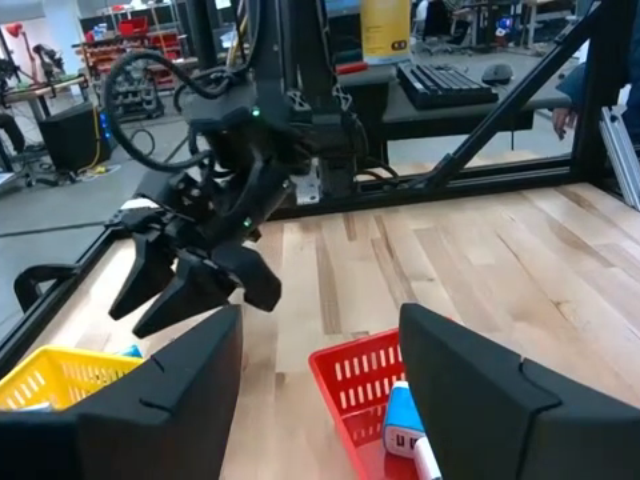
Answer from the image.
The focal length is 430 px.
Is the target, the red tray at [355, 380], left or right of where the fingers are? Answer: right
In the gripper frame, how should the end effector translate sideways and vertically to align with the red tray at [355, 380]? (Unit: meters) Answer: 0.04 right, 0.14 down
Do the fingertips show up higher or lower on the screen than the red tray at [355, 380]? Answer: higher
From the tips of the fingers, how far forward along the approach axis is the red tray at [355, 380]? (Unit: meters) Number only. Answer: 0.16
